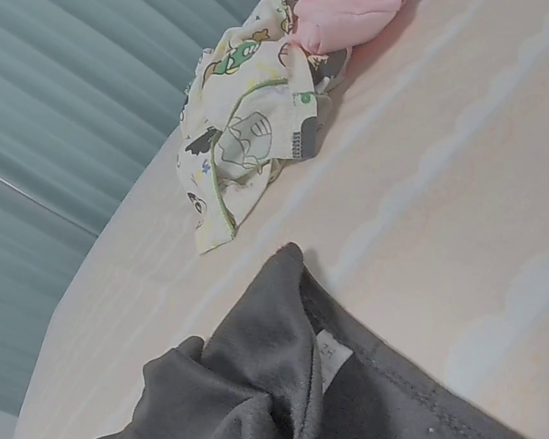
the point at (410, 302) compared to the point at (83, 224), nearer: The point at (410, 302)
more remote of the point at (163, 72) and the point at (309, 370): The point at (163, 72)
the point at (52, 184) distance from viewpoint: 1.42 meters
camera range to the point at (20, 173): 1.34 meters
depth to the point at (8, 363): 1.62 meters
the point at (410, 302) to the point at (163, 72) dist: 1.57 meters
